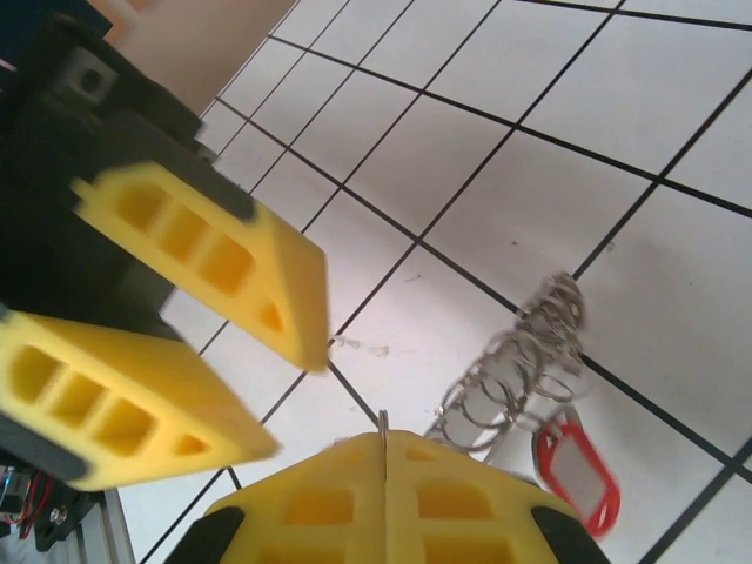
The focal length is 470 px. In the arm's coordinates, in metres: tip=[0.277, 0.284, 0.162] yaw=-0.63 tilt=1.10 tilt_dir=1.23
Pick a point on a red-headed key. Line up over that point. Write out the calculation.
Red-headed key: pixel (576, 472)
Where the gripper would land: (553, 518)
Error right in the image ≈ 0.014 m
Error up in the image ≈ 0.018 m
Image right, in the arm's axes = (cos(yaw), sin(yaw)) = (cos(-0.63), sin(-0.63)) = (0.808, -0.589)
Image up, in the arm's axes = (-sin(yaw), cos(yaw)) = (0.589, 0.808)
Move = error right × image right + error up × image up = 0.014 × (0.808, -0.589) + 0.018 × (0.589, 0.808) = (0.022, 0.006) m
Target = tip + move = (0.277, 0.284) + (0.022, 0.006) = (0.299, 0.290) m
Distance to move = √(0.022² + 0.006²) = 0.023 m
Lined up before the move (within 0.02 m)? 0.023 ≥ 0.02, so no
